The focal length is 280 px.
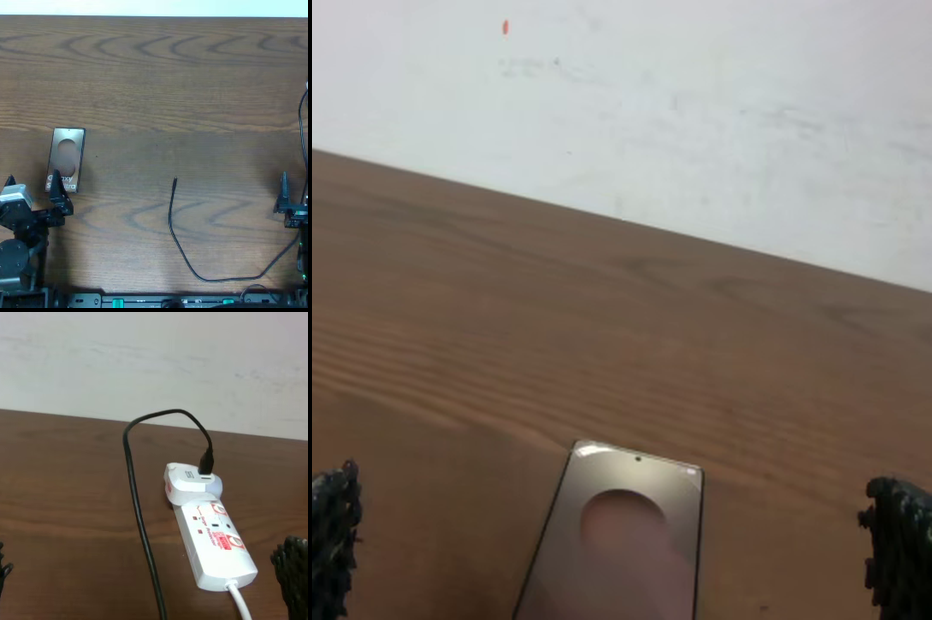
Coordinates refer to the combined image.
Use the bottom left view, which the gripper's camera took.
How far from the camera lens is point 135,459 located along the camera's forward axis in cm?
47.5

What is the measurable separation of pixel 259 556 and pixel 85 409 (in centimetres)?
43.5

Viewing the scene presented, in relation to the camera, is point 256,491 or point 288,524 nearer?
point 288,524

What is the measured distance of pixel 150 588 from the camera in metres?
0.268

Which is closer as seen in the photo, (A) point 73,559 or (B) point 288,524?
(A) point 73,559

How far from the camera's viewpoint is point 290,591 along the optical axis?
9.1 cm

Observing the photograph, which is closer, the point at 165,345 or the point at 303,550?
the point at 303,550

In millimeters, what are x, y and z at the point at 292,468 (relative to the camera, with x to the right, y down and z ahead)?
(264, 6, 548)

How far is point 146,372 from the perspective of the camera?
0.569m

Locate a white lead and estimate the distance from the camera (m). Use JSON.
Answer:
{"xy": [238, 601], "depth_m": 0.265}

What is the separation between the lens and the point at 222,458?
53.9 cm

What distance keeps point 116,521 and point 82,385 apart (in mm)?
335

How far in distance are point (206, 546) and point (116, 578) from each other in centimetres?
9.9

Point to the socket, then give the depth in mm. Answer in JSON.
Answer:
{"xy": [212, 540], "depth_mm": 306}

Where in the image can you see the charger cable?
[138, 509]

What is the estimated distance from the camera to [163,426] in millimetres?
616

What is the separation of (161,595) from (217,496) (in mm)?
146

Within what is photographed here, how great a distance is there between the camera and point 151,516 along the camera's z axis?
35.9 centimetres

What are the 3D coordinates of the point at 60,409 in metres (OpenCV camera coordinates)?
(-0.200, -0.121, 0.576)

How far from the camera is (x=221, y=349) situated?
57.1cm
